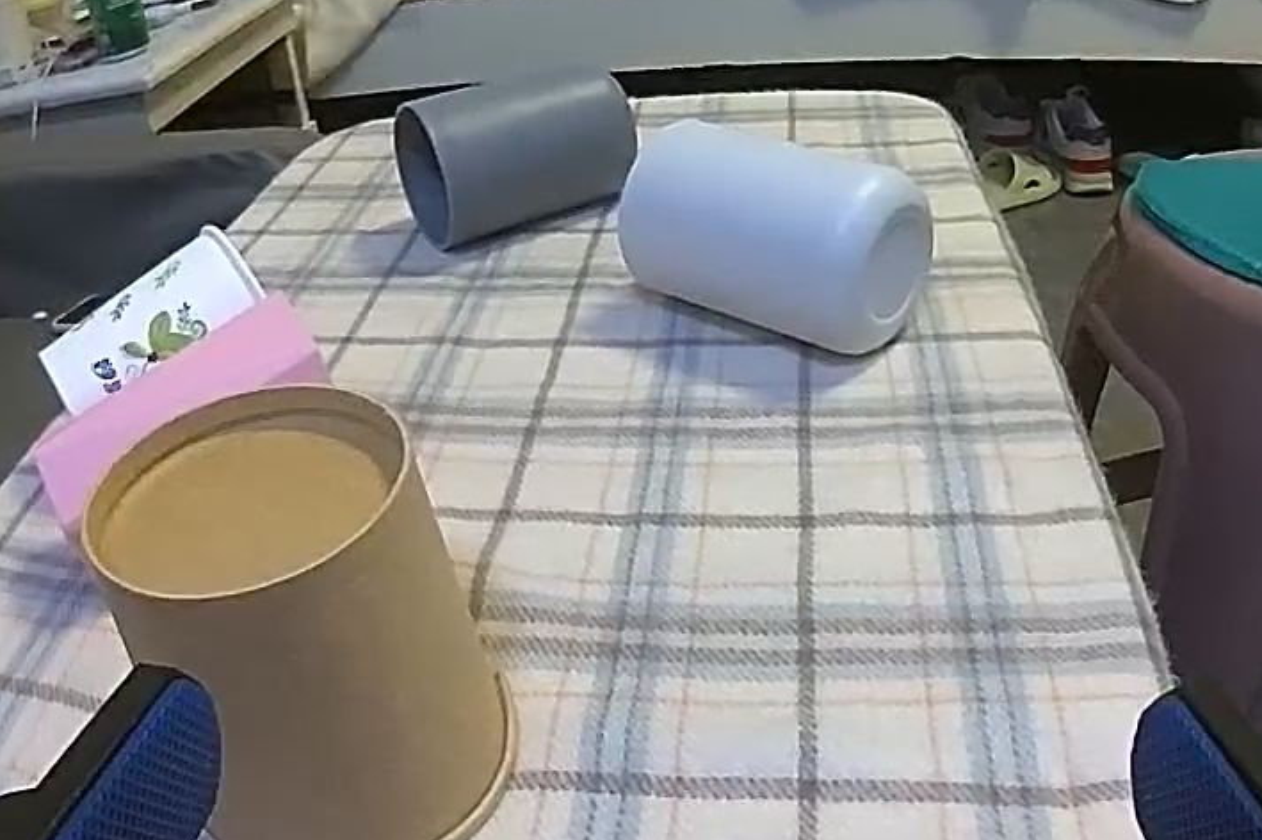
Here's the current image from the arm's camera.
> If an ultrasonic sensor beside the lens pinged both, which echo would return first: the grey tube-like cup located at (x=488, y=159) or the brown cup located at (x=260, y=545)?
the brown cup
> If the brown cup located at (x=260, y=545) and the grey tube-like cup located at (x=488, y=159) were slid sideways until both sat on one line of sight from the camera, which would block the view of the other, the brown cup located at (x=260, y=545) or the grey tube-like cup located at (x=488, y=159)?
the brown cup
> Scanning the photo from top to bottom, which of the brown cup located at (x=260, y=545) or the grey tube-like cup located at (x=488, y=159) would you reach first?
the grey tube-like cup
